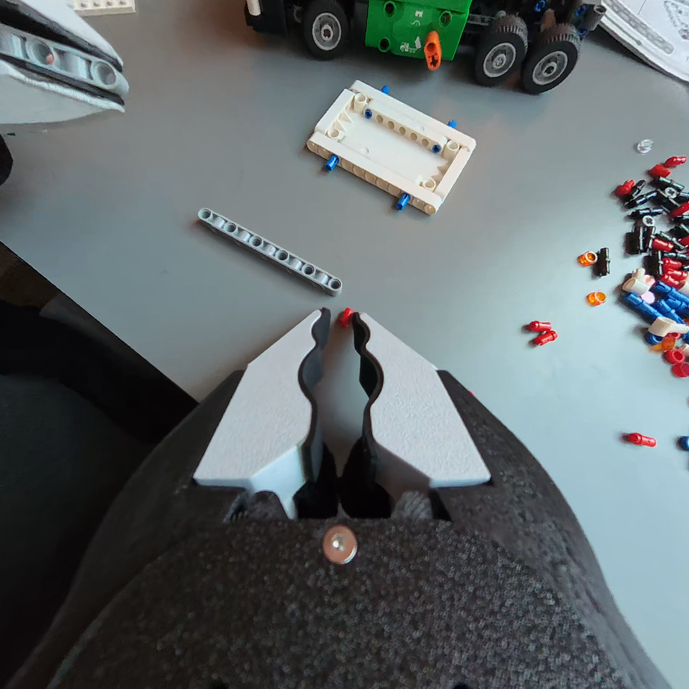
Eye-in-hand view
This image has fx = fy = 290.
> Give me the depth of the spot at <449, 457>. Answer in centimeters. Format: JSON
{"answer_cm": 6.8}
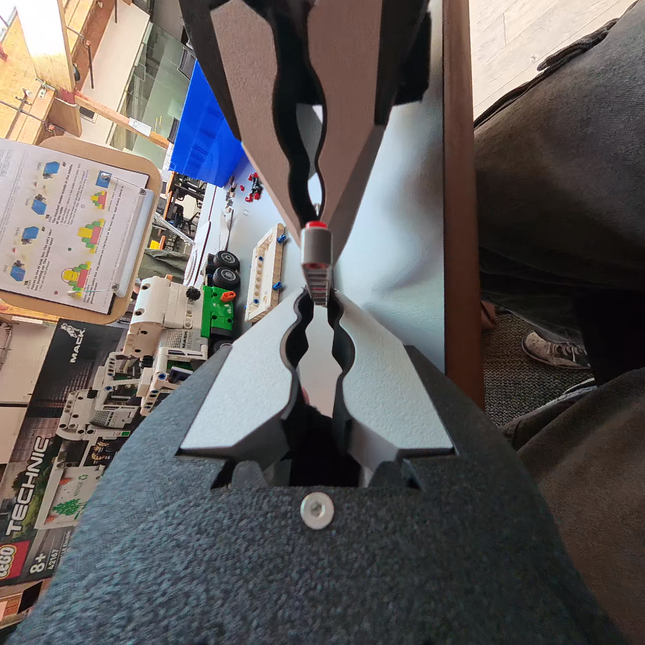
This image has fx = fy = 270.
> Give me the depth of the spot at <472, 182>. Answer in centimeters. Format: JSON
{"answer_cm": 13.6}
